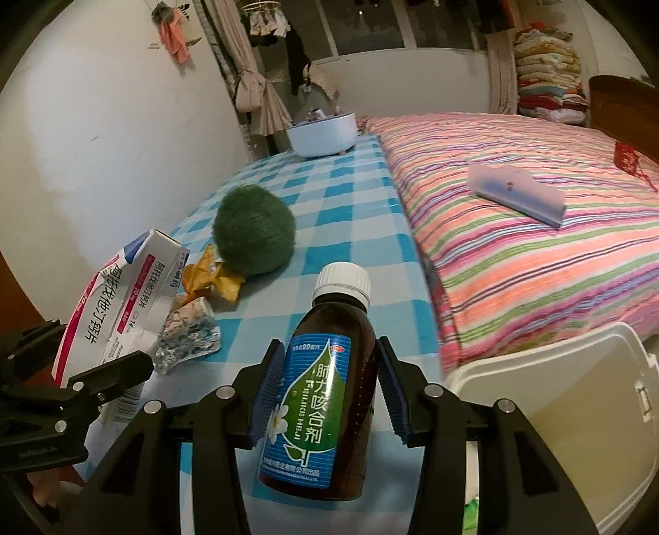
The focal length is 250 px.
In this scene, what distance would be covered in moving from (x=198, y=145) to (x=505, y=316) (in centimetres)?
129.1

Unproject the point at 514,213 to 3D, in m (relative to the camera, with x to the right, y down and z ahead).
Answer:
(0.250, -0.090, 0.266)

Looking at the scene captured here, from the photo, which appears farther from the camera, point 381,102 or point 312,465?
point 381,102

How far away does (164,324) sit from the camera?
0.380 ft

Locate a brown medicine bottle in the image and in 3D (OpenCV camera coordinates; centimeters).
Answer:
(325,387), at (-0.1, 3.9, 8.5)

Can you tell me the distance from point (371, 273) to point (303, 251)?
0.10 meters

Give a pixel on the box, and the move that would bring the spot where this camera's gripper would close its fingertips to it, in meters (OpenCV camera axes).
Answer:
(120,305), offset (-0.114, -0.023, -0.027)

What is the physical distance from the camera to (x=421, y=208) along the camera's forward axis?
37.9 centimetres

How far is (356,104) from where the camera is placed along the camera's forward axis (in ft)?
6.81

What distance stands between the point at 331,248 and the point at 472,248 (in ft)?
0.55

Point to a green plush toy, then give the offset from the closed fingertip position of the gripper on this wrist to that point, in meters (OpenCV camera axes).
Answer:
[253, 229], offset (-0.076, -0.087, 0.112)

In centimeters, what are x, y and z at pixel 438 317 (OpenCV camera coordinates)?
(11.3, 3.9, 24.3)

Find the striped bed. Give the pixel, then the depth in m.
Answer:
[536,255], 0.204 m

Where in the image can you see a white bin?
(552, 412)

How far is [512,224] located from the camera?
0.815 feet

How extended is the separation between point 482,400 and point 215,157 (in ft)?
4.56

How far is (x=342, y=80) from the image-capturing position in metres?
1.92

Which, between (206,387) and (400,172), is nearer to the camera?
(206,387)

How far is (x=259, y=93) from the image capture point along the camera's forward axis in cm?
126.2

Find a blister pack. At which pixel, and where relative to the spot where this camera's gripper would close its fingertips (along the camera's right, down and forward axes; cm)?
(185,346), offset (-15.1, 3.3, 9.9)

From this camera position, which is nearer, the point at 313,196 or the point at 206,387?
the point at 206,387

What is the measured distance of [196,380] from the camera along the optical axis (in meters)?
0.20

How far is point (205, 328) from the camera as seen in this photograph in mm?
239
